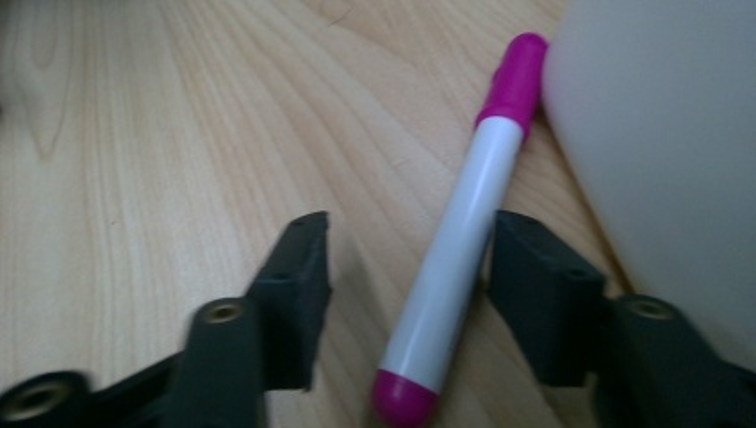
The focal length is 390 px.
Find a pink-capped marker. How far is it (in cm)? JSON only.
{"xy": [416, 361], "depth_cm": 9.0}
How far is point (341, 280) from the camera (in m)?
0.110
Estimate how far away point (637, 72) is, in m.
0.084
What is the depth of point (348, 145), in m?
0.132
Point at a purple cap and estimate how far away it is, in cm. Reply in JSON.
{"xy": [512, 98], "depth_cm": 12.4}
